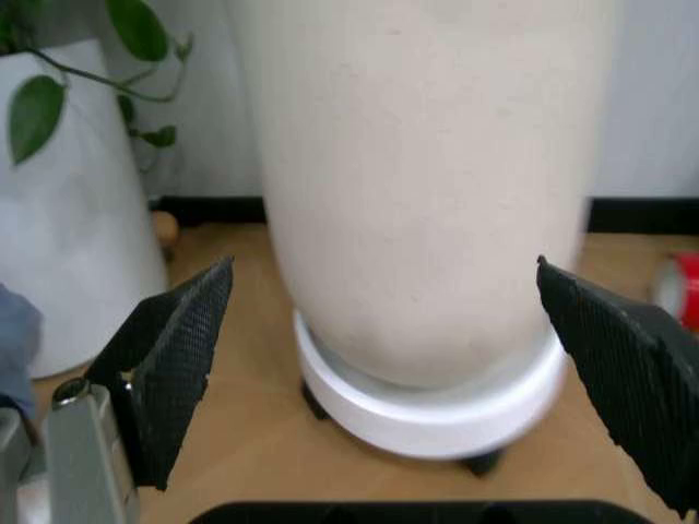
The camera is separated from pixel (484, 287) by 0.304 metres.
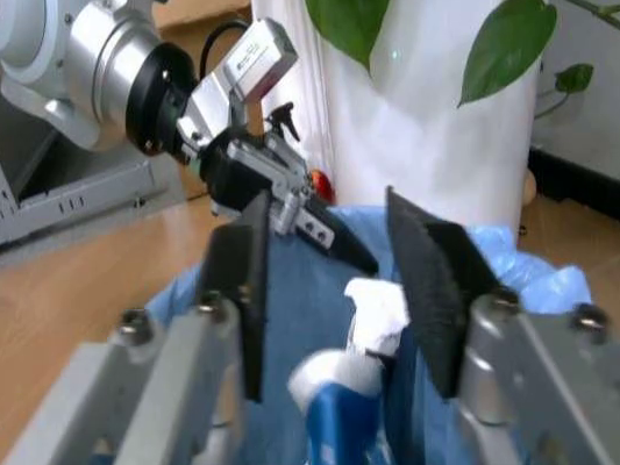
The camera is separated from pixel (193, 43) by 0.999 metres.
